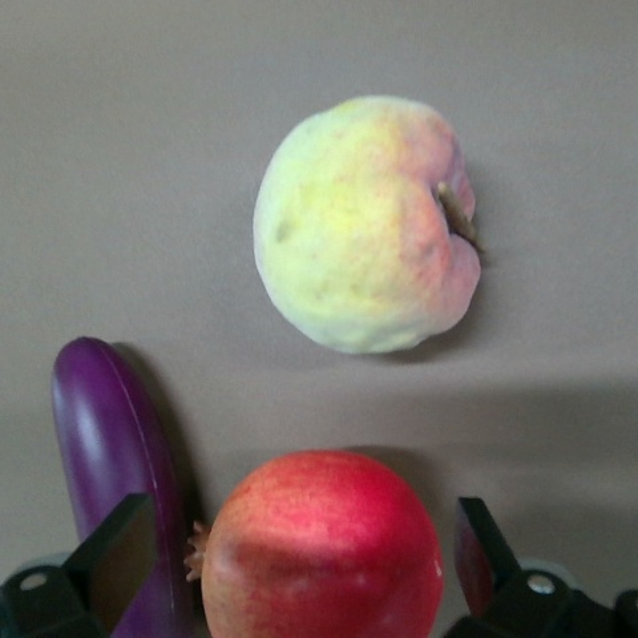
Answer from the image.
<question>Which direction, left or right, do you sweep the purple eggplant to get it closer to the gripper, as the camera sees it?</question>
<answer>right</answer>
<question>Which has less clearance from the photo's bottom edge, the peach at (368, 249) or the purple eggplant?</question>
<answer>the purple eggplant</answer>
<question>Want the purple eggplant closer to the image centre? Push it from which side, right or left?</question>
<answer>left</answer>
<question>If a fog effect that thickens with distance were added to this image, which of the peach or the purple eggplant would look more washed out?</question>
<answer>the purple eggplant</answer>
